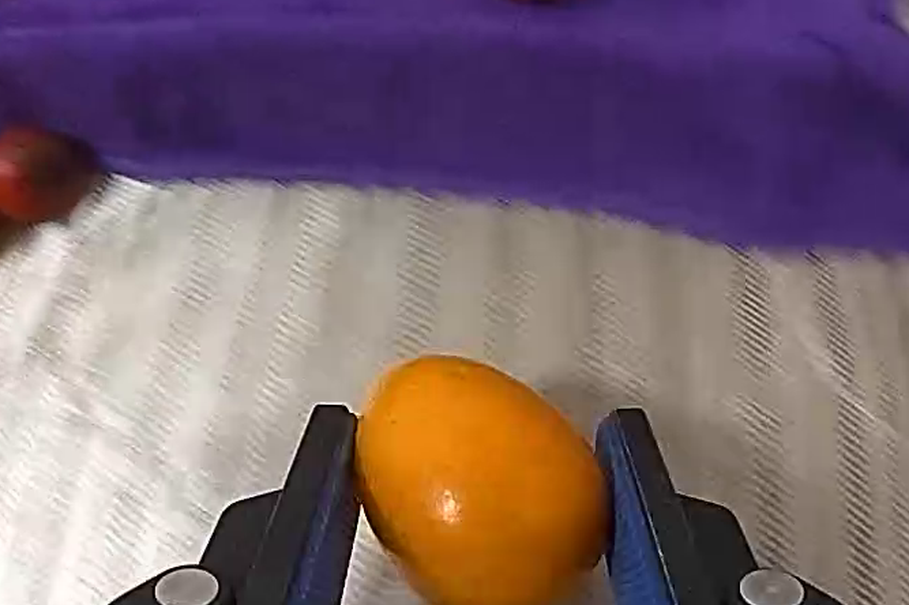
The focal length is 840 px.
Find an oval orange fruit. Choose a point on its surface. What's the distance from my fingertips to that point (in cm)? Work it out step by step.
Where the fingertips would meet: at (486, 447), depth ~ 12.9 cm
Oval orange fruit: at (480, 491), depth ~ 9.9 cm
Ahead = object depth - fingertip depth = 9.9 - 12.9 = -3.0 cm
Right of the fingertips ~ -0.1 cm
Down from the fingertips ~ -0.3 cm
Total distance = sqrt(ahead**2 + right**2 + down**2) = sqrt((-3.0)**2 + (-0.1)**2 + (-0.3)**2) = 3.0 cm
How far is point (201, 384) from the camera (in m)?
0.152
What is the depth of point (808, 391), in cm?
14.2
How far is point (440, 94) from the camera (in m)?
0.161
